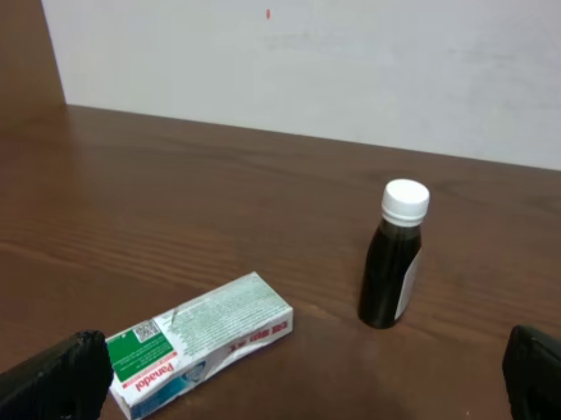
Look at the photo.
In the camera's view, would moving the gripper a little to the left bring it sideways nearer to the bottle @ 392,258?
no
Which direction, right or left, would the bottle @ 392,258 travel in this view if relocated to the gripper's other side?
left
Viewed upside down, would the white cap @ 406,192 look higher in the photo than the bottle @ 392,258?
no
